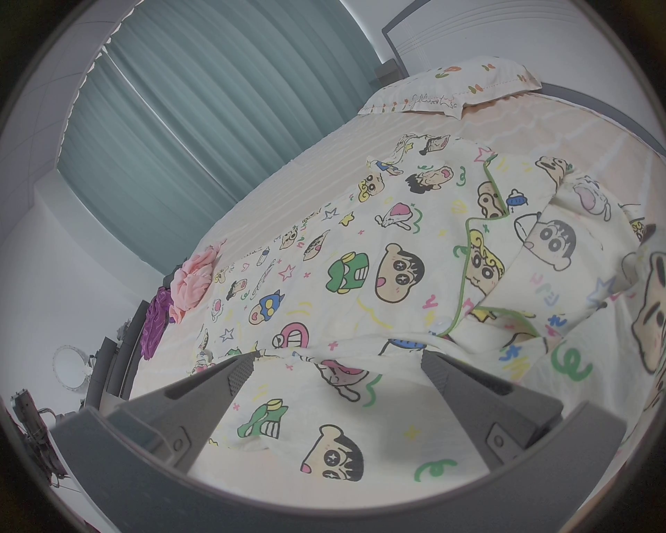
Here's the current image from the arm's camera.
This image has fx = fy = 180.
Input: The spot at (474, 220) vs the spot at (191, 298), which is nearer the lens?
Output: spot at (474, 220)
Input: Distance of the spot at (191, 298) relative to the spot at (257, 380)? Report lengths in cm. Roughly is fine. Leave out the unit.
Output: 40
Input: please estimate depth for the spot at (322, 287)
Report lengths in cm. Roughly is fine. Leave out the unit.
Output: 19
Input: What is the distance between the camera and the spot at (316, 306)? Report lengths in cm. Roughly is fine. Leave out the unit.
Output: 18
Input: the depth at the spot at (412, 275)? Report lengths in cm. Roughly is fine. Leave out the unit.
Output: 14
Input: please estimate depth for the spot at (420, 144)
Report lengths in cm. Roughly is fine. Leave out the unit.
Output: 23
